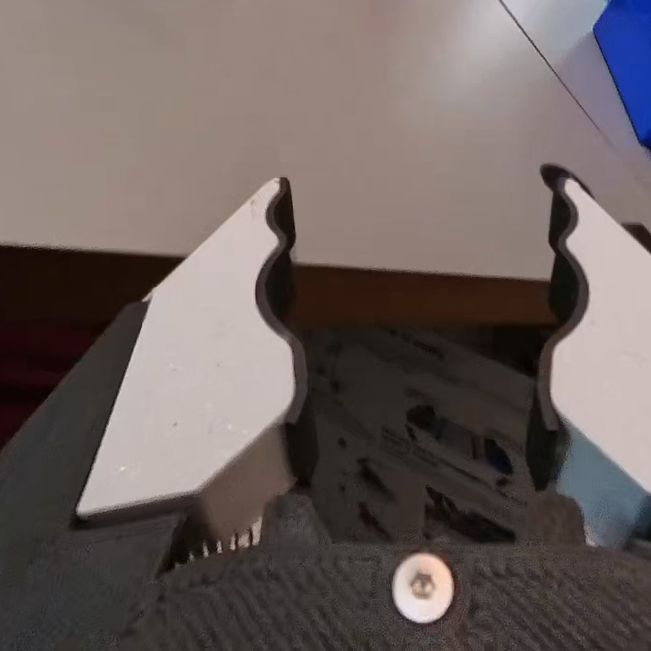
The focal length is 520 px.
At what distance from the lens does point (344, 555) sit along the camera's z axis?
58 millimetres

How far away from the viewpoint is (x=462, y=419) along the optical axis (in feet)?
1.172

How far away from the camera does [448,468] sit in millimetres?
387

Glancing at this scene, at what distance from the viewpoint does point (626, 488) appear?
0.062 metres

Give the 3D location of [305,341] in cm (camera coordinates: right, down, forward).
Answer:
(-1.0, 0.8, 44.6)

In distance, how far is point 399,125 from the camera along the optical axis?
21.6 cm

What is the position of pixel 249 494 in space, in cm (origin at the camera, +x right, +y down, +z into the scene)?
(-0.8, 2.1, 7.6)

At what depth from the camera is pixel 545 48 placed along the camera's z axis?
0.383 m

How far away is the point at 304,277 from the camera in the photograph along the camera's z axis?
0.158 meters

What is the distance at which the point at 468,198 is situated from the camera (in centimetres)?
20.3

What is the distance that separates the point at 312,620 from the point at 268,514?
0.014 meters

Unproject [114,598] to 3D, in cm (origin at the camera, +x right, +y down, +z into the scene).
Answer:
(-1.9, 2.6, 6.3)

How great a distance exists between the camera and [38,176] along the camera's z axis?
139 mm

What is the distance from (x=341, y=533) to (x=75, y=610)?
0.491m
